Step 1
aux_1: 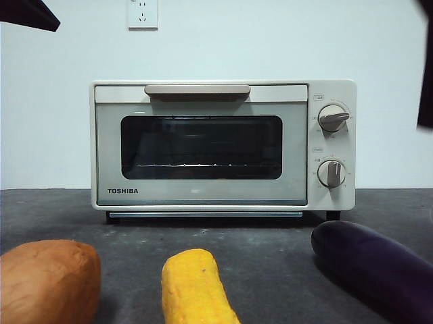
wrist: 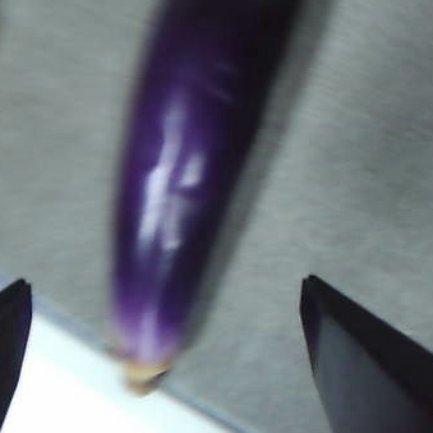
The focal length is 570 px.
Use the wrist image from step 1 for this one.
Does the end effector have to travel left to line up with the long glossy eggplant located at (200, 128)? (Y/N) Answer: N
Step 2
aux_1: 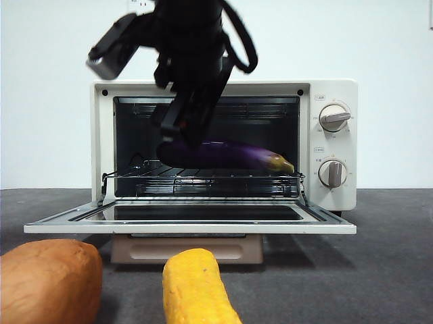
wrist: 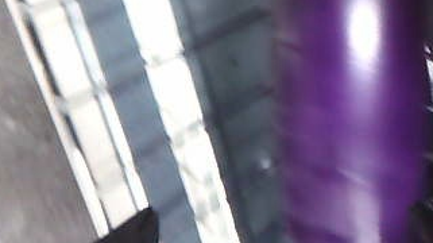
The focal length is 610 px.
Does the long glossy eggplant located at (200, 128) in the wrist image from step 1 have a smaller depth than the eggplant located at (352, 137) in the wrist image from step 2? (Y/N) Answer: N
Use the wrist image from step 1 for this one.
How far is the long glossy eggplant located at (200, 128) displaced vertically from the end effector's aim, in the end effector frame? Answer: 0.010 m up
